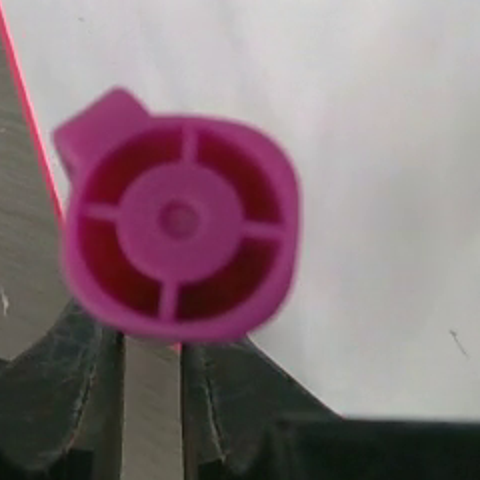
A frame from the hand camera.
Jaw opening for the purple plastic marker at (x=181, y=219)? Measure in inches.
0.8
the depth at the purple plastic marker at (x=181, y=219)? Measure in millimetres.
70
